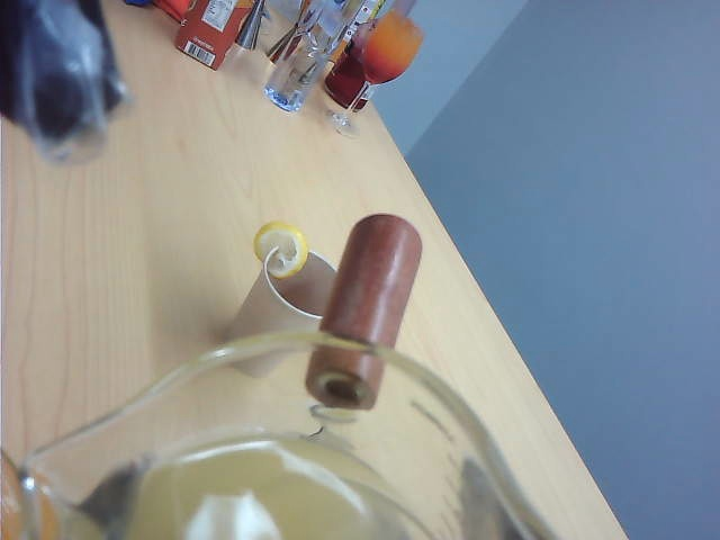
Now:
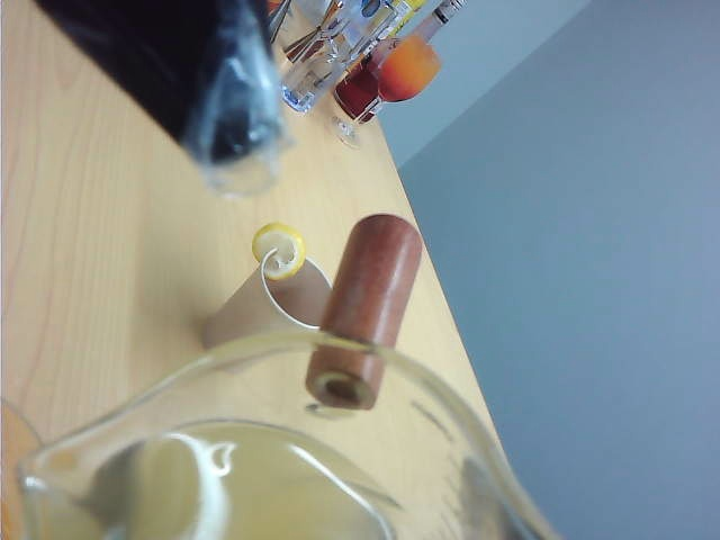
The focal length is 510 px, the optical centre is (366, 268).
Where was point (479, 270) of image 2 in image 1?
[507, 238]
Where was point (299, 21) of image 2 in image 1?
[279, 22]
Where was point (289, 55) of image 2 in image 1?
[273, 58]
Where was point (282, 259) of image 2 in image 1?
[286, 256]
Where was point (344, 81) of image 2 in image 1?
[332, 72]
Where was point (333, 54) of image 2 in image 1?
[313, 47]
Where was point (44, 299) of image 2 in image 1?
[62, 334]
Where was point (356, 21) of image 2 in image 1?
[329, 10]
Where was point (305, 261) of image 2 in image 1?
[310, 256]
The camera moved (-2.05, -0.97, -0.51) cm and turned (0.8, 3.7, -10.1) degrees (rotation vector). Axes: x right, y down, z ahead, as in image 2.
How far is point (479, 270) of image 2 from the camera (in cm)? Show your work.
Same point in image 1: (507, 238)
Lens distortion: small
Without the rotation = (507, 238) rotated by (-0.8, -3.7, 10.1) degrees = (475, 267)
Disparity in x = 475 - 479 = -4 px, too small to triangulate
Depth by eye: about 217.3 cm
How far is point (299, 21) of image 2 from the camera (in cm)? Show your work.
Same point in image 1: (279, 22)
Lens distortion: small
Without the rotation = (279, 22) rotated by (-0.8, -3.7, 10.1) degrees = (290, 14)
Disparity in x = 290 - 299 = -9 px, too small to triangulate
Depth by eye: about 108.6 cm
